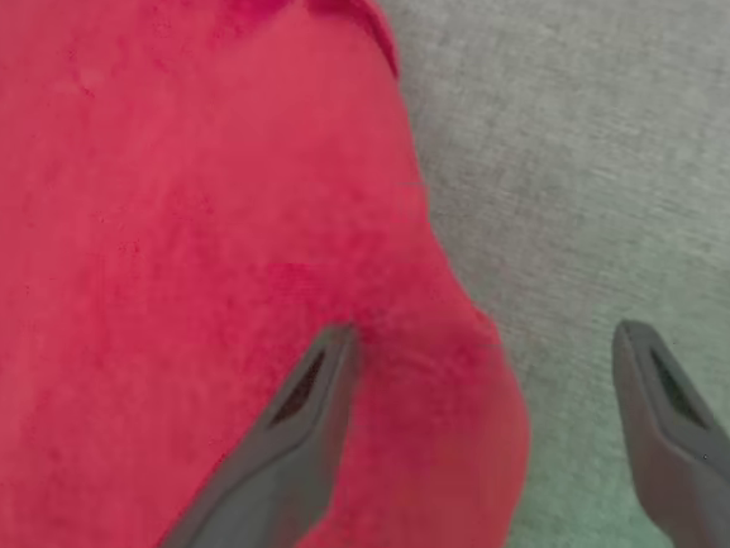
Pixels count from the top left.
From the lens, pixel column 404, row 13 is about 16.4 centimeters away.
The actual distance between pixel column 676, row 324 and pixel column 502, row 262 is close to 4.5 centimeters.
The scene depth at pixel column 171, row 167 is 17.5 centimeters.
The distance from the camera to pixel column 19, row 56 is 18.8 centimeters.
